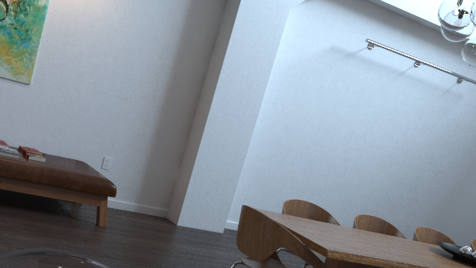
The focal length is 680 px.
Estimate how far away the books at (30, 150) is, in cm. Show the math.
Edge pixels: (18, 148), (42, 153)
True span ≈ 23.7 cm
Span in the image = √((42 − 18)² + (153 − 148)²) = 25 px
Distance = focal length × true span / span in the image = 680 × 23.7 / 25 = 644.6 cm
